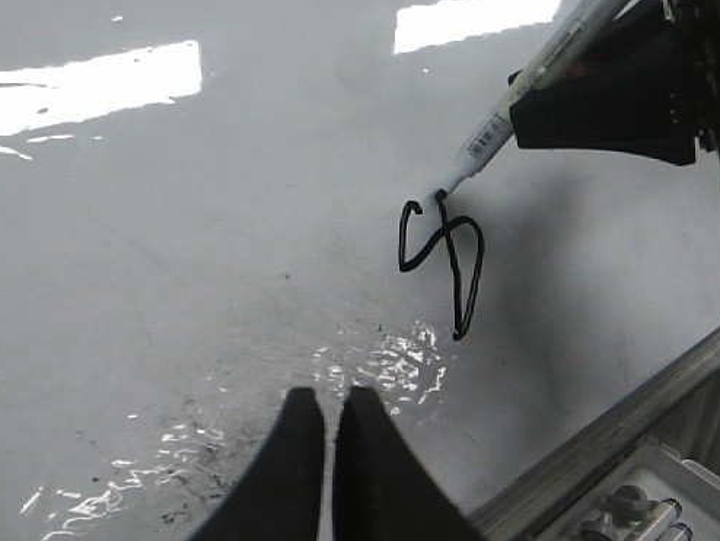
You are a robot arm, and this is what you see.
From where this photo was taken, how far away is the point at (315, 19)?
Around 35.0cm.
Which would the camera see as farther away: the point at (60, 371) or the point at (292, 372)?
The point at (292, 372).
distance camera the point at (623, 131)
Around 30.2cm.
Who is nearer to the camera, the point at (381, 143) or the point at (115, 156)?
The point at (115, 156).
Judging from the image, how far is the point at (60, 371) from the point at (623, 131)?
Around 23.7cm.
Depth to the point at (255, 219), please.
Around 30.0cm.
